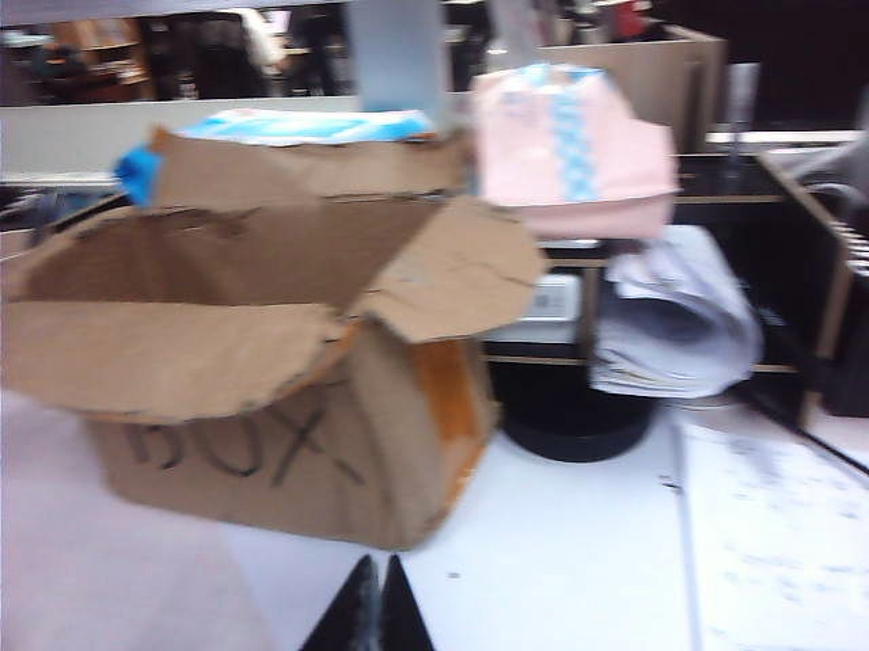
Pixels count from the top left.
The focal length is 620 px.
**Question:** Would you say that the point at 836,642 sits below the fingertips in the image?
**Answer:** yes

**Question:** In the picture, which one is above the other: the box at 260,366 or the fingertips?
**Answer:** the box at 260,366

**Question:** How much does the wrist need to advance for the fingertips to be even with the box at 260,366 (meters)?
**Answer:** 0.108 m

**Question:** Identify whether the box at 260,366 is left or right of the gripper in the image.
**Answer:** left

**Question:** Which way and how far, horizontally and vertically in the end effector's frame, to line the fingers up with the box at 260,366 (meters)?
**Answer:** left 0.055 m and down 0.041 m

